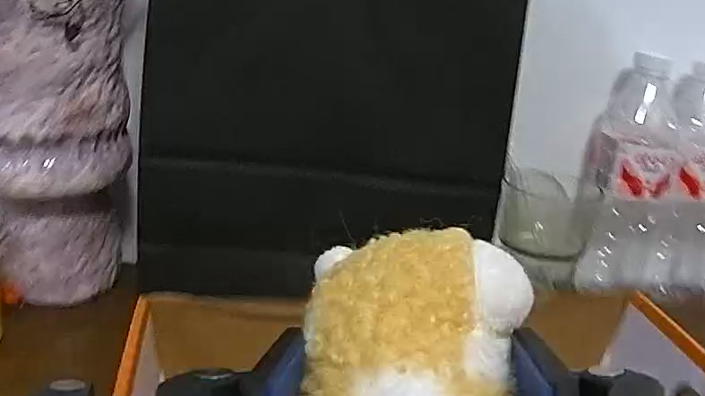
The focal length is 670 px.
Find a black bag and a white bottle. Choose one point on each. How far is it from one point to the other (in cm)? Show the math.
Black bag: pixel (333, 49), depth ≈ 43.0 cm
White bottle: pixel (631, 150), depth ≈ 53.8 cm
Difference across the image ≈ 24.2 cm
Depth difference = 53.8 − 43.0 = 10.8 cm
Straight-line distance = √(difference across the image² + depth difference²) = √(24.2² + 10.8²) = 26.5 cm
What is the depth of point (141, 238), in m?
0.448
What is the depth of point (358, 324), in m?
0.134
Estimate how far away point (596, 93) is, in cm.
57.8
